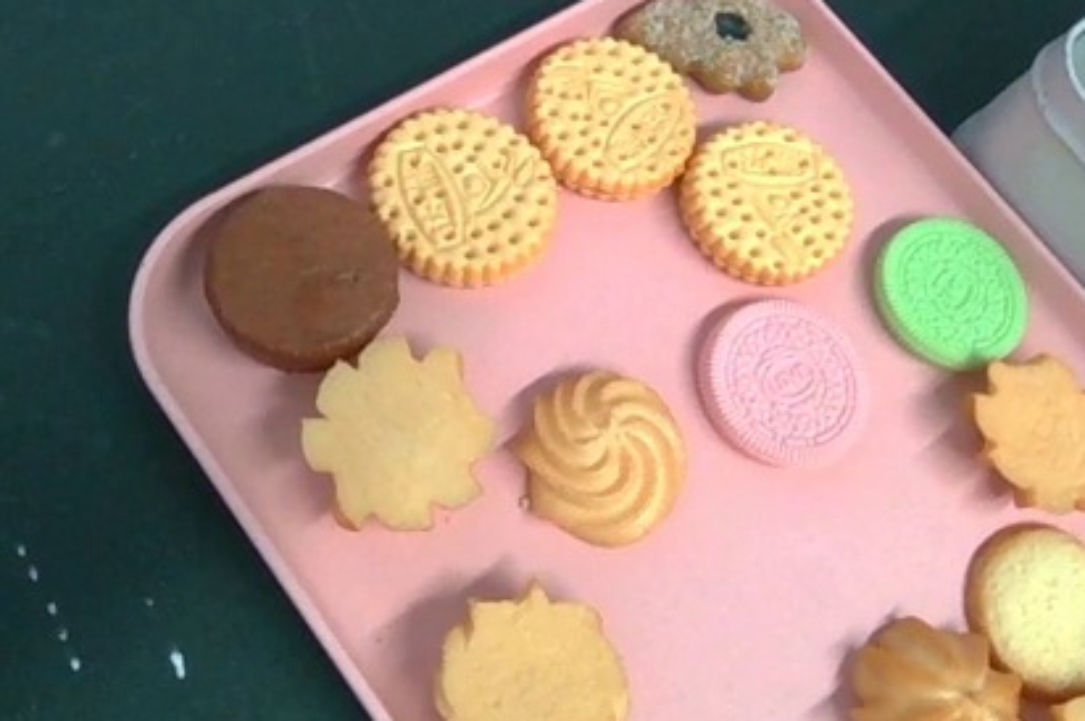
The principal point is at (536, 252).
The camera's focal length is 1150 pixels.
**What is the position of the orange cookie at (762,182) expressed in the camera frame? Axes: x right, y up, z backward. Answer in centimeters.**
(6.1, 1.8, -30.8)

